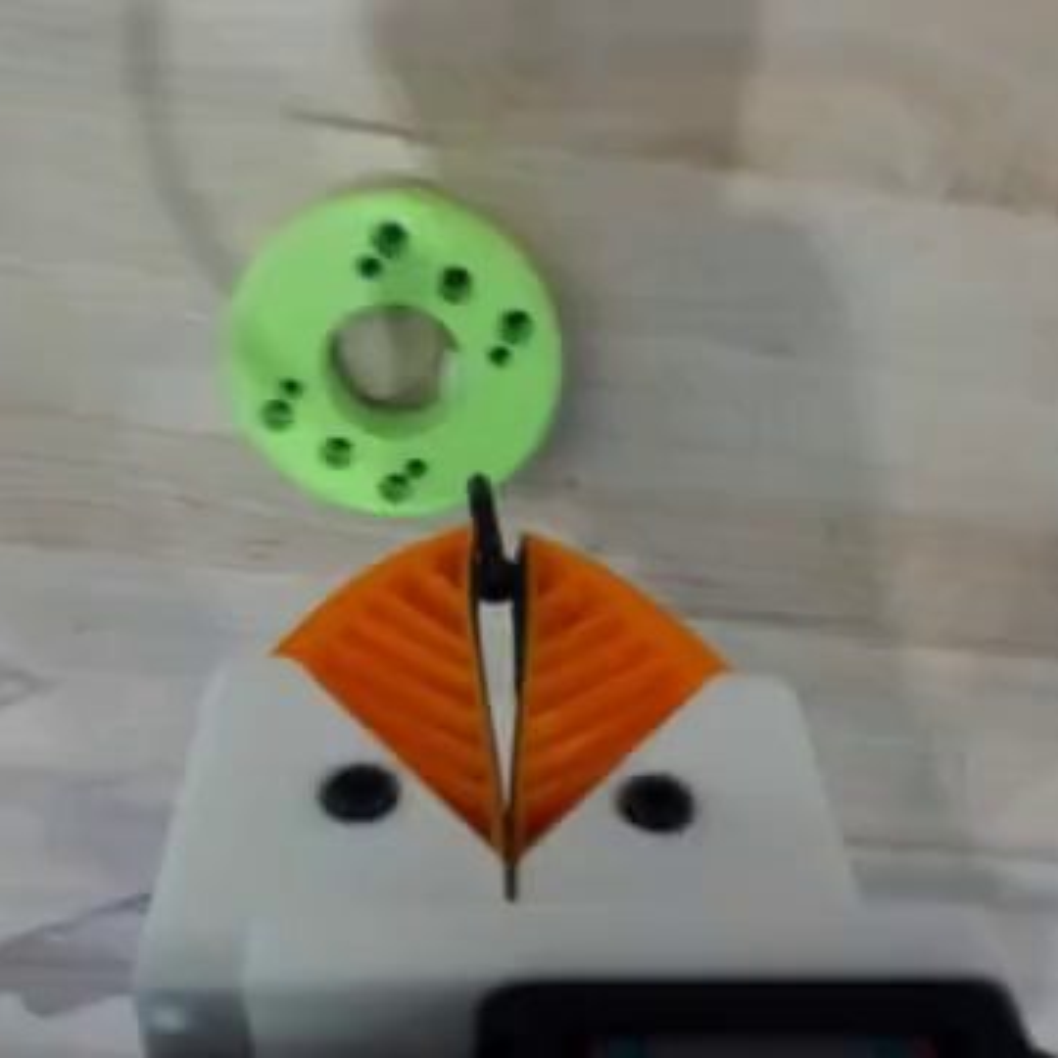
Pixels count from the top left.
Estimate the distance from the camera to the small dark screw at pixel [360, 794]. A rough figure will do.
I'd estimate 5 inches.
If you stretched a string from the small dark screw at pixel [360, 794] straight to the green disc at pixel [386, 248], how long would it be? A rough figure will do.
They're about 7 inches apart.
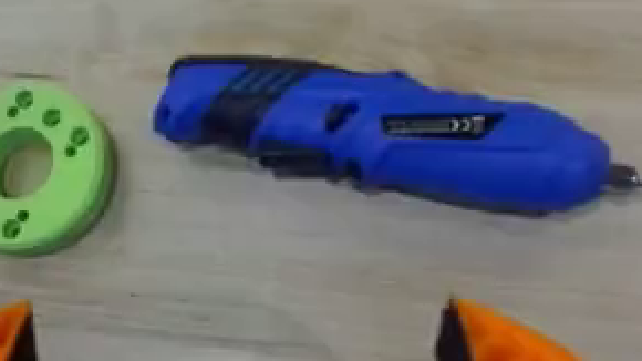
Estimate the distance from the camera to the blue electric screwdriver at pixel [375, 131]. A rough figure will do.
I'd estimate 14 inches.
